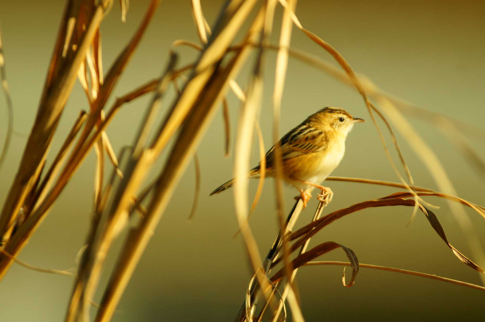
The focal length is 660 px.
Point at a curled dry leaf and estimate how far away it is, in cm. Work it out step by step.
Location: (318, 253)
Opposite edges: (272, 265), (356, 258)
Size in the image = √((356 - 272)² + (265 - 258)²) = 84 px
Physical size ≈ 5.0 cm
Depth = focal length · physical size / size in the image = 660 · 5.0 / 84 = 39.3 cm
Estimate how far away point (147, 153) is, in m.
0.333
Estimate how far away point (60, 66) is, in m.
0.386
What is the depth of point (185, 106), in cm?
33.4
